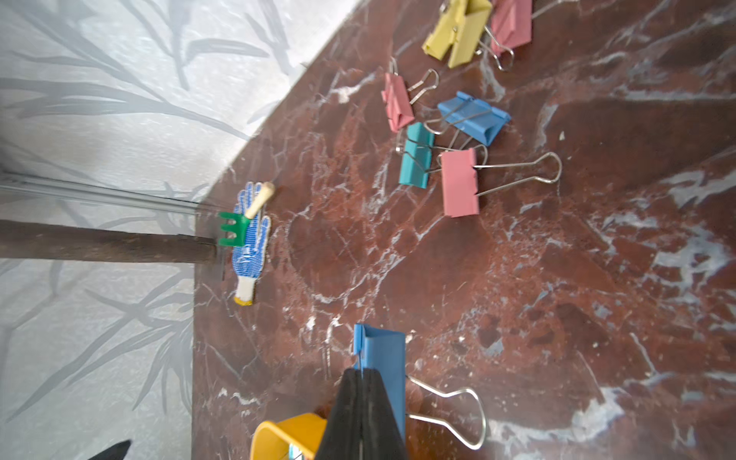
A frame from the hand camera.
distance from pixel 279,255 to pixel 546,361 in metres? 0.367
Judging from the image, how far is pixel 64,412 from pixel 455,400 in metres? 0.846
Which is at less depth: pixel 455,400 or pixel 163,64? pixel 455,400
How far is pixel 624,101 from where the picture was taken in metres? 0.160
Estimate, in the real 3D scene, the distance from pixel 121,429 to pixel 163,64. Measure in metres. 0.768
